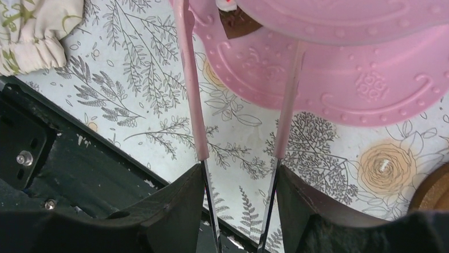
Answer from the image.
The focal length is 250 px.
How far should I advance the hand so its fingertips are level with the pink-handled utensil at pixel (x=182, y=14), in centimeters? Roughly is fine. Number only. 7
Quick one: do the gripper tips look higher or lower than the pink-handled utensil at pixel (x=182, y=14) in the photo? lower
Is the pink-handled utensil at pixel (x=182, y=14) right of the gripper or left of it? left
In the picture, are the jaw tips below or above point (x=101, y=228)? above
